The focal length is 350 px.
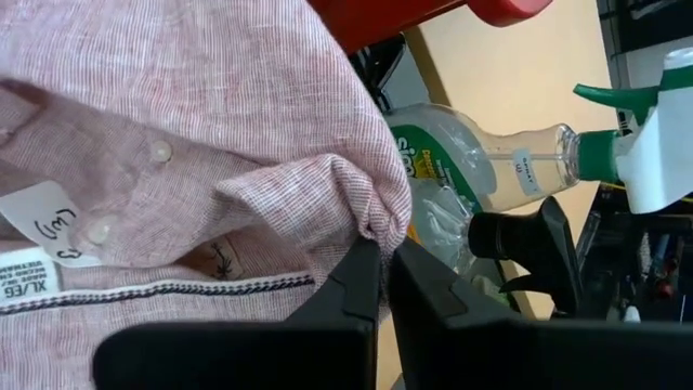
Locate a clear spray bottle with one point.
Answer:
[487,163]

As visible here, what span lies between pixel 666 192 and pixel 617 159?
0.114 feet

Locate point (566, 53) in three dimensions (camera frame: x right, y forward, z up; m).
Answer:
(0.459, 0.721, 0.292)

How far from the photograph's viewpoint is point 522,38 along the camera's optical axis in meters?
0.59

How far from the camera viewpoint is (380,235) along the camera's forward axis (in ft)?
0.33

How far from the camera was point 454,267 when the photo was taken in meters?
0.27

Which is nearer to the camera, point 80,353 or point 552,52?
point 80,353

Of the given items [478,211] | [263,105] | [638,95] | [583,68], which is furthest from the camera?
[583,68]

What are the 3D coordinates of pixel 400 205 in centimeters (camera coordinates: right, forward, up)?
(1.6, 10.4, -0.3)

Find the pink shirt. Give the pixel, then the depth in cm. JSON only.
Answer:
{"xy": [374, 218], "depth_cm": 10.3}

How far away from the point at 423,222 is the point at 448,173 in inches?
1.79

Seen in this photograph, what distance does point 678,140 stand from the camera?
192 millimetres

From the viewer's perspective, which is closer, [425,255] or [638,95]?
[425,255]

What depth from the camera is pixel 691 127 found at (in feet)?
0.61

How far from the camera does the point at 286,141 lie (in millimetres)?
121

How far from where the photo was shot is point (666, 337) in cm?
3.5

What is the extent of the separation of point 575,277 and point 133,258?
0.817 ft

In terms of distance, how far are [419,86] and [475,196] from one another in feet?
0.72

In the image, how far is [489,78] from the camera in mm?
524
